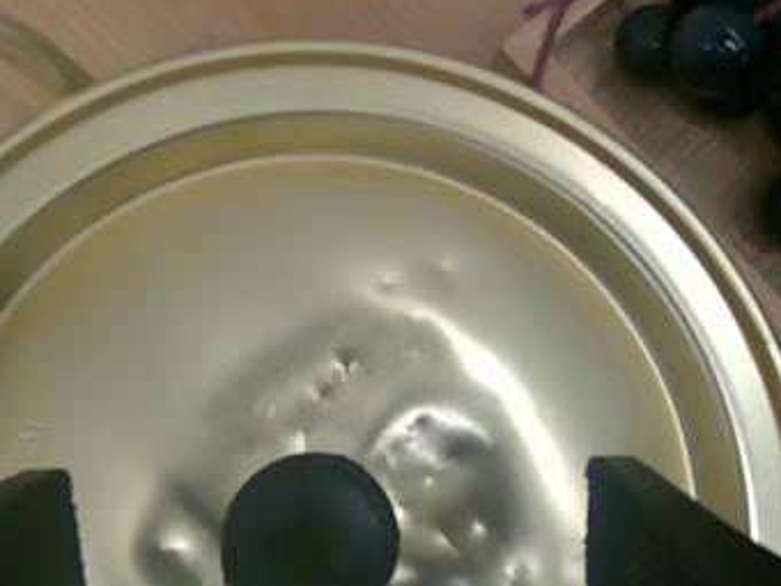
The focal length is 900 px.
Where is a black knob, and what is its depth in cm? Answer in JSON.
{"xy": [313, 536], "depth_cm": 12.0}
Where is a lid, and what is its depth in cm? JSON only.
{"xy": [256, 256], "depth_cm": 15.6}
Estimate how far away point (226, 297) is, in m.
0.15
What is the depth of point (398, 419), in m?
0.15
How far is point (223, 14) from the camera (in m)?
0.24
